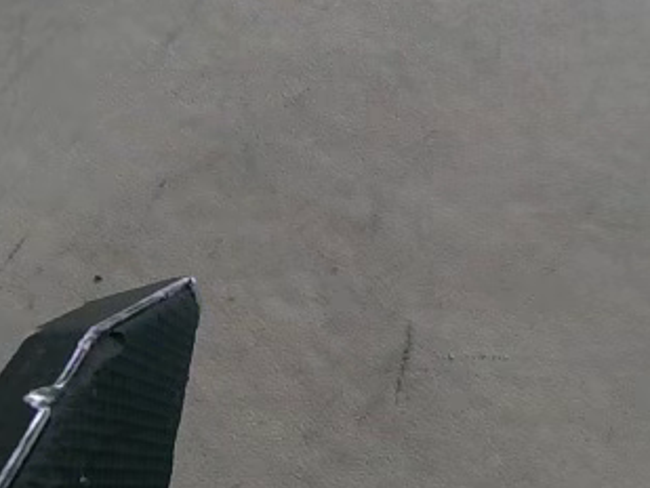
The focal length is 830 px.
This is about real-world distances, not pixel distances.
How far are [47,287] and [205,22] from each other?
0.055 metres

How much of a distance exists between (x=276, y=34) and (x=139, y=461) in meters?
0.088

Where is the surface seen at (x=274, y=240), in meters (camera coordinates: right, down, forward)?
(-0.008, -0.001, 0.136)

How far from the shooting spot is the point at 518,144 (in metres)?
0.142

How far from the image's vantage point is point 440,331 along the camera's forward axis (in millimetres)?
130

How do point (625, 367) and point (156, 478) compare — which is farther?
point (625, 367)

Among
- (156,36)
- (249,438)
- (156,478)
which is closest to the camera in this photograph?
(156,478)

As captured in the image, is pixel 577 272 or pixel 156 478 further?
pixel 577 272

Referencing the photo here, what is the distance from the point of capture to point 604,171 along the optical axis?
0.139m

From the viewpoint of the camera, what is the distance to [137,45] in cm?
15.0

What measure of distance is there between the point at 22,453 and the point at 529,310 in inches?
3.36

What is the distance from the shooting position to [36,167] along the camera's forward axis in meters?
0.142

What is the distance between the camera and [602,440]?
0.123 m

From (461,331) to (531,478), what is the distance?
0.025 m

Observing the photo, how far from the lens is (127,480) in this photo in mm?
83

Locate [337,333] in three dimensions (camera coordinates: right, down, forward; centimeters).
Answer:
(0.2, 1.4, 13.1)

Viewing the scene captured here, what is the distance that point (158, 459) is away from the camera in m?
0.092

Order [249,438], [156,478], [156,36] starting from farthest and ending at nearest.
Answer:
[156,36]
[249,438]
[156,478]

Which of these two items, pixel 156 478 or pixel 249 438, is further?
pixel 249 438

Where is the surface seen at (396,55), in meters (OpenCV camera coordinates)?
(0.013, -0.034, 0.148)

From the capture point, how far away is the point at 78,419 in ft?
0.239

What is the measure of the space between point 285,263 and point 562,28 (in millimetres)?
69

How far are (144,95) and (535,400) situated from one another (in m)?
0.084
